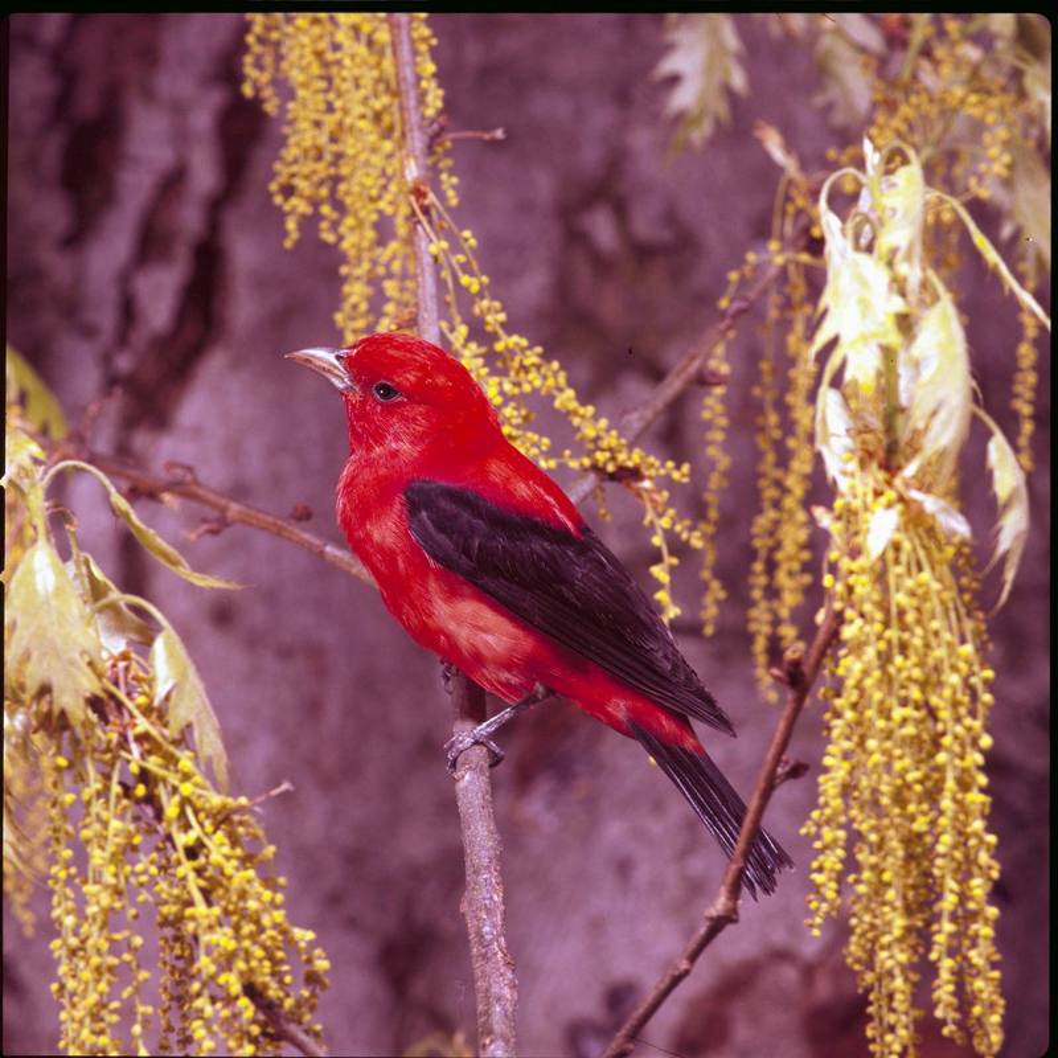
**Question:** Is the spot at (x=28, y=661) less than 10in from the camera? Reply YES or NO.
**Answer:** NO

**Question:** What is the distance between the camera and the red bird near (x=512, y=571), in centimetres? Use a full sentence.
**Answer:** The estimated depth of the red bird near (x=512, y=571) from the camera is 49.3cm.

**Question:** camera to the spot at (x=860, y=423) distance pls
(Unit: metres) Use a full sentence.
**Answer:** The spot at (x=860, y=423) lies at roughly 0.383m from the camera.

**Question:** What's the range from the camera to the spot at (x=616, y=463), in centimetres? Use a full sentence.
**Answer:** The spot at (x=616, y=463) is at a depth of 48.9cm.

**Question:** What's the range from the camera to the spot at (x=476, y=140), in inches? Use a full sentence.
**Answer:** The estimated depth of the spot at (x=476, y=140) from the camera is 26.7in.

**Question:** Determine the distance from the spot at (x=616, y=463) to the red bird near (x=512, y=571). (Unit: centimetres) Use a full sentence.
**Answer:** The estimated distance from the red bird near (x=512, y=571) to the spot at (x=616, y=463) is 3.5cm.

